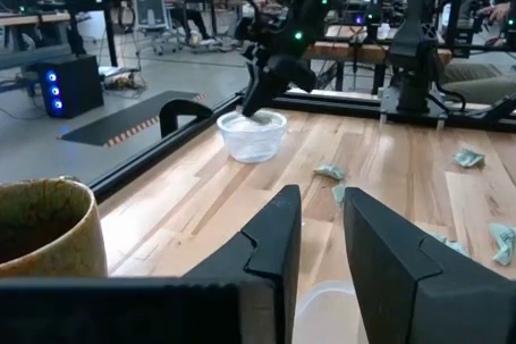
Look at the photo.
Q1. Tell me the sideways distance I'd have to cover to line up with the brown mug. (Unit: inches) Leave out the unit. Count right as positive.
A1. -8

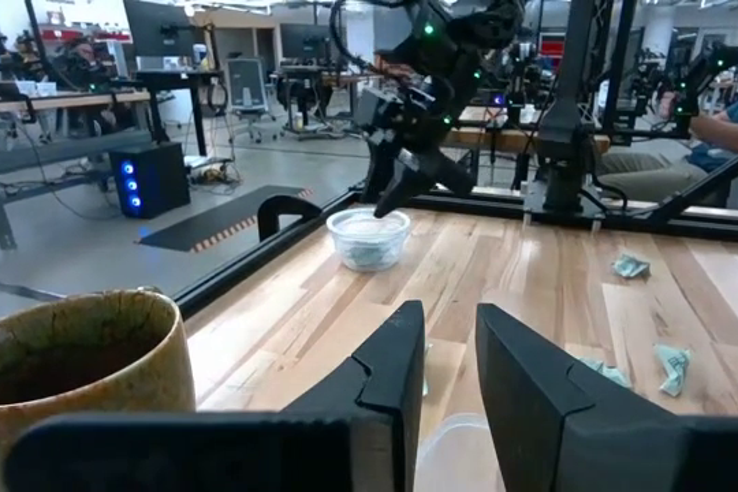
Q2. Tell me the sideways distance I'd have to cover to line up with the brown mug. (Unit: inches) Leave out the unit. Use signs: + is right.
A2. -8

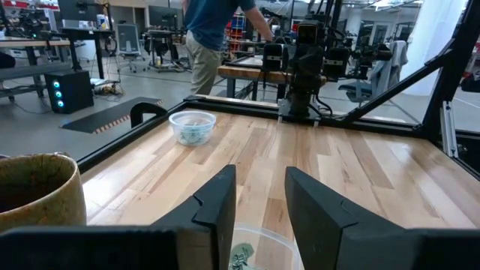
Q3. Tell me the sideways distance I'd have to cover to line up with the brown mug. (Unit: inches) Leave out the unit. Use signs: + is right.
A3. -7

